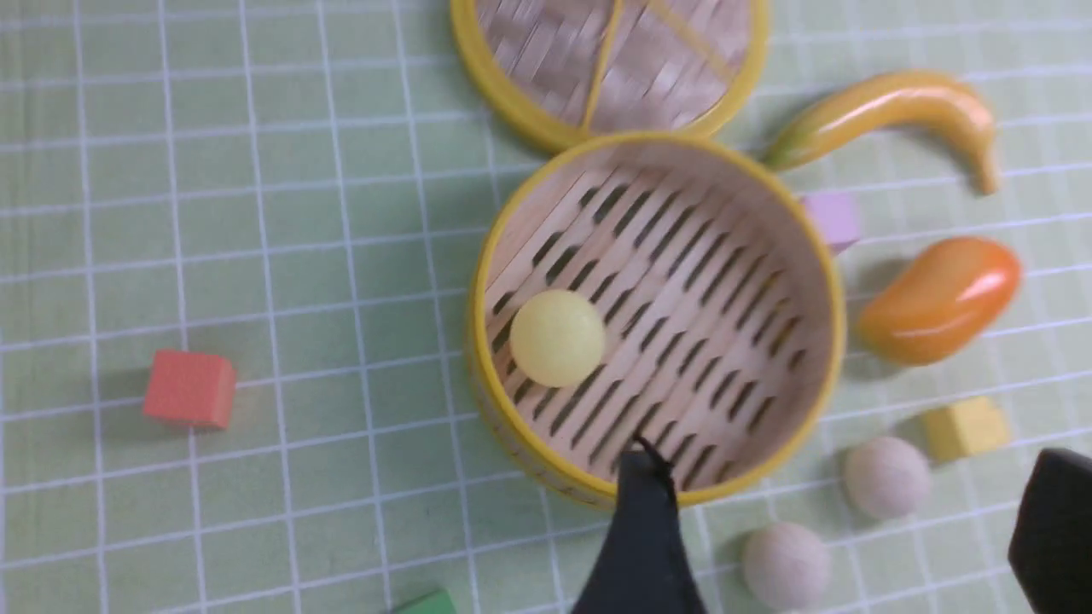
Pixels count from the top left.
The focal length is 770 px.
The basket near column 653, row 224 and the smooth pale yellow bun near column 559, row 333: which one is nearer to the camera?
The smooth pale yellow bun.
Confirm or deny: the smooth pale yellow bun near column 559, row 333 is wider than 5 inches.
No.
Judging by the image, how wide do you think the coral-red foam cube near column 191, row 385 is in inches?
1.7 inches.
